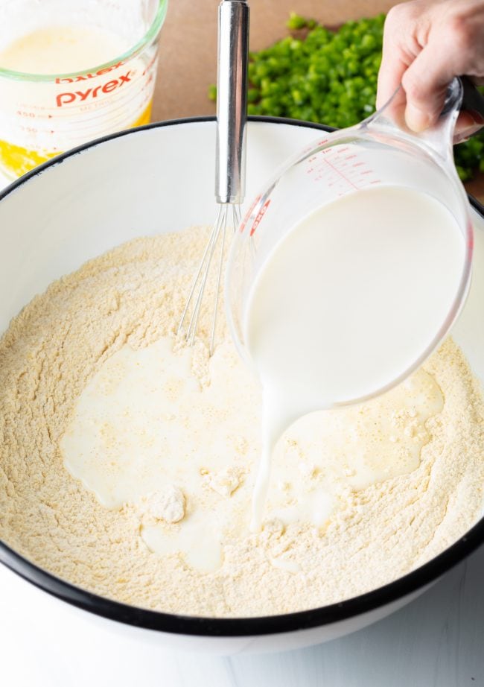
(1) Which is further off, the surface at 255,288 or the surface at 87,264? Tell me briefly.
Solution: It would be the surface at 87,264.
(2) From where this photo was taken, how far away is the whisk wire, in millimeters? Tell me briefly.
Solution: 772 mm or so.
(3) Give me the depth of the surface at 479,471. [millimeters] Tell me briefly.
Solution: I'd estimate 699 mm.
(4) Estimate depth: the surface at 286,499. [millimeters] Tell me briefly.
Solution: The camera is 695 mm from the surface at 286,499.
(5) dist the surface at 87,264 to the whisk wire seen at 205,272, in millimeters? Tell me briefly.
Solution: I get 76 mm.
